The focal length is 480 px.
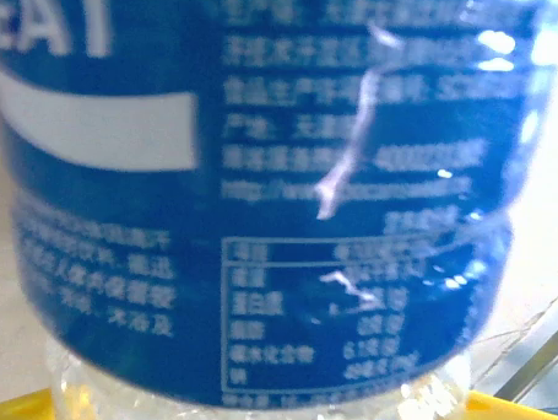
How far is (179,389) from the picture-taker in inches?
2.34

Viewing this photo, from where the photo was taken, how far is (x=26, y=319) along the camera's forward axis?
0.101 meters

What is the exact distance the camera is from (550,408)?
14.9 cm

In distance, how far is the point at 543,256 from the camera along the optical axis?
129 millimetres

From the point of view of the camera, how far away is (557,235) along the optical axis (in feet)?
0.417

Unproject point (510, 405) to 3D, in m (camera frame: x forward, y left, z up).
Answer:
(0.080, -0.038, -0.032)

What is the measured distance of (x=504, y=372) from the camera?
0.143 m

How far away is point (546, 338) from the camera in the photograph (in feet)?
0.462

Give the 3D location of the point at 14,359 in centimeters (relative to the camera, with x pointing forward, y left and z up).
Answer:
(10.4, 6.0, -3.4)

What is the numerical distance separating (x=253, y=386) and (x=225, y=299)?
1.2cm

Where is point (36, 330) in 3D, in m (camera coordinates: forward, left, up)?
(0.102, 0.054, -0.027)

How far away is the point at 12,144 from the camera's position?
83 millimetres

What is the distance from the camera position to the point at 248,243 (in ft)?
0.183
